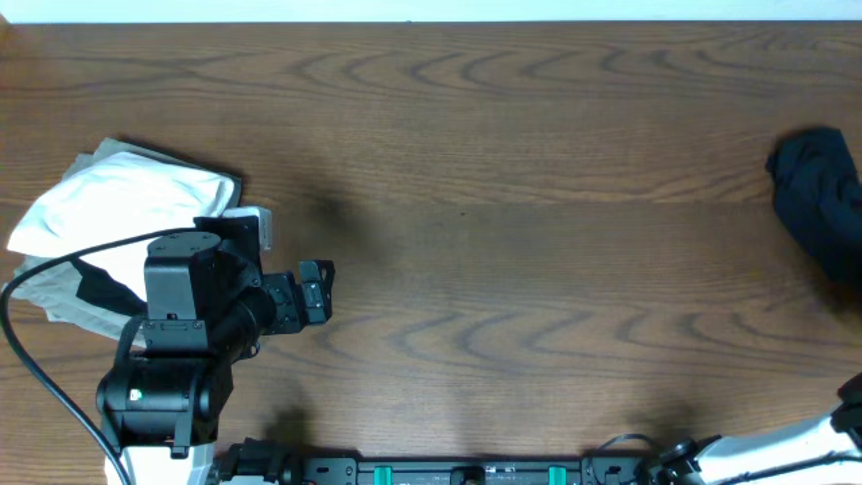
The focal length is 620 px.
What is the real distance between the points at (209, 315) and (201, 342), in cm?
2.6
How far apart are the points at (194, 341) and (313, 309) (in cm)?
14.8
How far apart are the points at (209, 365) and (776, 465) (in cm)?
52.2
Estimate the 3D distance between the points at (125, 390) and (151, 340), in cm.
5.4
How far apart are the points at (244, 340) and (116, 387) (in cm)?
12.6
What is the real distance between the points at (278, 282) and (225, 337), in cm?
8.3
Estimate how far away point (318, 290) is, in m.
0.612
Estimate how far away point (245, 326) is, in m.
0.559
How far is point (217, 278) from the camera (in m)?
0.508
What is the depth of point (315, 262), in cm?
61.2
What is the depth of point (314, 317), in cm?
62.5
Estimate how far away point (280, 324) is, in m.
0.613
